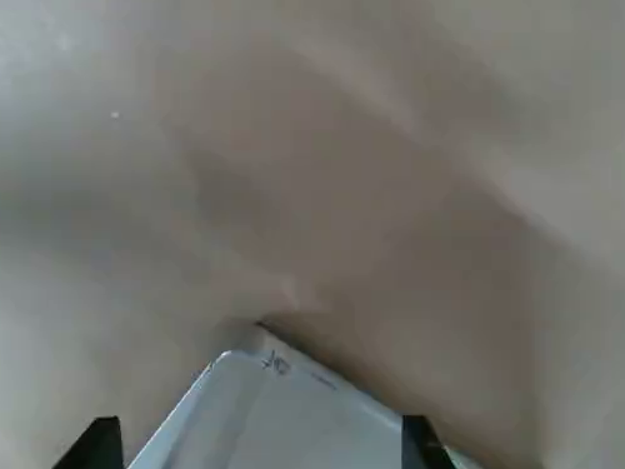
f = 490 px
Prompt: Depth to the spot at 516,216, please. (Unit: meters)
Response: 0.157 meters

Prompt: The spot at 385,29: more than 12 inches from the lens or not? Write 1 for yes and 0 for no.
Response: 0

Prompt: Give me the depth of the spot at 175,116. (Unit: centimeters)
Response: 16.0 centimeters

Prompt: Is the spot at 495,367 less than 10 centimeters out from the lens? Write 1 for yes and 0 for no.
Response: 0

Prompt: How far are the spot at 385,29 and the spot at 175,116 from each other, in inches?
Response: 2.8 inches

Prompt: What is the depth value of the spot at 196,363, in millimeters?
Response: 212 millimeters

